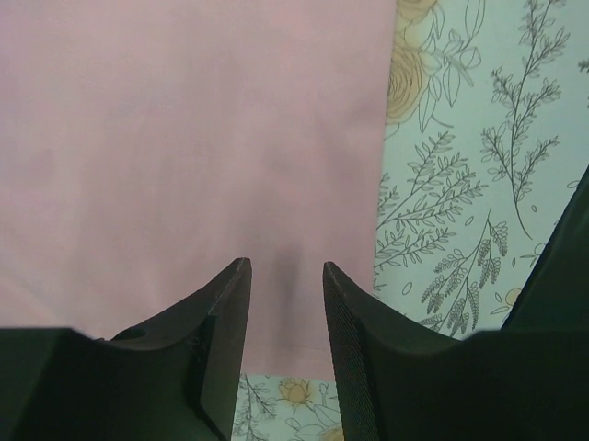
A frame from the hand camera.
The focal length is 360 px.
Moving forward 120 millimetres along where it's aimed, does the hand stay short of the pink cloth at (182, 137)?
No.
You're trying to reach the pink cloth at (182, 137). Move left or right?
Left.
